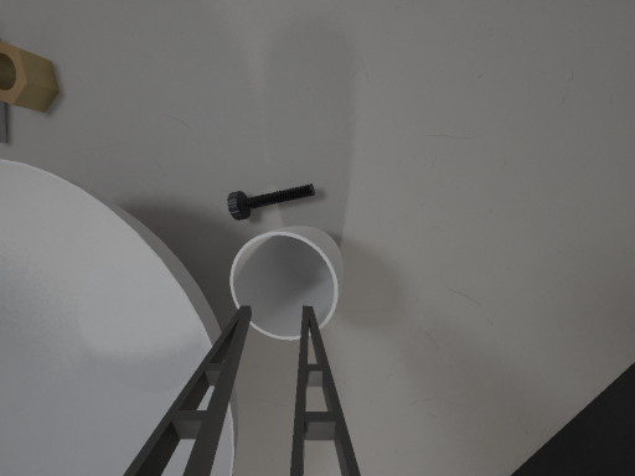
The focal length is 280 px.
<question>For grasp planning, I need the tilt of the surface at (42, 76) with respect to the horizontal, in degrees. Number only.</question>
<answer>90</answer>
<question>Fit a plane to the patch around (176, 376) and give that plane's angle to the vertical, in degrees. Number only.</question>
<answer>90</answer>
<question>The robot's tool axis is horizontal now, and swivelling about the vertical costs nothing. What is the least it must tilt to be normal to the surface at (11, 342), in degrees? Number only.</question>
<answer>48</answer>
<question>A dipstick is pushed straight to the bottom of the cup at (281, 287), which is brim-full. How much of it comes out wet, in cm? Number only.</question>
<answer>6</answer>
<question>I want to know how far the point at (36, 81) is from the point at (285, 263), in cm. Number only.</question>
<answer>22</answer>
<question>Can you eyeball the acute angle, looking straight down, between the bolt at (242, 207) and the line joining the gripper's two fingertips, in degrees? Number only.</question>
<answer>12</answer>
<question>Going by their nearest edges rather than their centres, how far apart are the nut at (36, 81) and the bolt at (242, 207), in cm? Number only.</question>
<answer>16</answer>
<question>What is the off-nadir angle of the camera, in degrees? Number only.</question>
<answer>16</answer>
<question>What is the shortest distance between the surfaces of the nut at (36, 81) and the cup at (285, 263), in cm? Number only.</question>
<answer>21</answer>
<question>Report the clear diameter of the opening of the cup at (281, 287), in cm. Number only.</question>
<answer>5</answer>
